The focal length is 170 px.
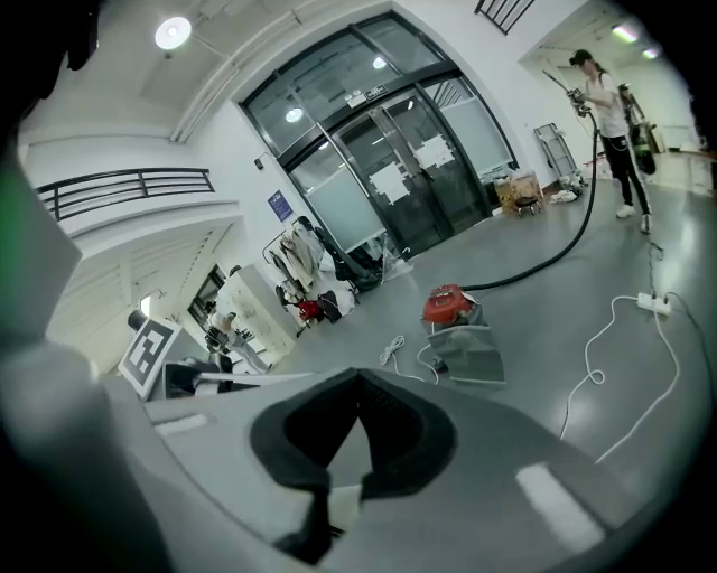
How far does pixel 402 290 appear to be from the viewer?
6.818 ft

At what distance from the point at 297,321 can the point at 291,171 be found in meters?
2.783

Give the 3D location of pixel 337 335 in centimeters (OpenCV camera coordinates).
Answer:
(-22.6, 61.3, 207.7)

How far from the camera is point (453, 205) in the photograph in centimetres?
240.4

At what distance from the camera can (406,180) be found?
2.380 meters

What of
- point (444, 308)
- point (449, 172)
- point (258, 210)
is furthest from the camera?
point (258, 210)

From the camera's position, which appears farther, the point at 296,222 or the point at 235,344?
the point at 235,344

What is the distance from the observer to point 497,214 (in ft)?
7.264

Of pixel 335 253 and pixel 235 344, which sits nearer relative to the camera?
pixel 335 253

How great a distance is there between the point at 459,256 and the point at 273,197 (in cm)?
286.1

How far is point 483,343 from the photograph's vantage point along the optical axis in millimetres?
554

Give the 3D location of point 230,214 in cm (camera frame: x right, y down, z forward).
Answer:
(-211.8, -120.9, 239.4)

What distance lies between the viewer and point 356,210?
8.800ft

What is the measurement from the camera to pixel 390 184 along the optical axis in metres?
2.438

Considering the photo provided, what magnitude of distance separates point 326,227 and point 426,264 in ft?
5.740

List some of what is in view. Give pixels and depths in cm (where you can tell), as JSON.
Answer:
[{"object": "standing person", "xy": [607, 118]}, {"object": "black hose", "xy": [552, 261]}, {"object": "vacuum cleaner", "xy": [450, 301], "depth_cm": 74.1}]

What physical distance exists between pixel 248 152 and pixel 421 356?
3705 mm

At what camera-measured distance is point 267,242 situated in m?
2.767
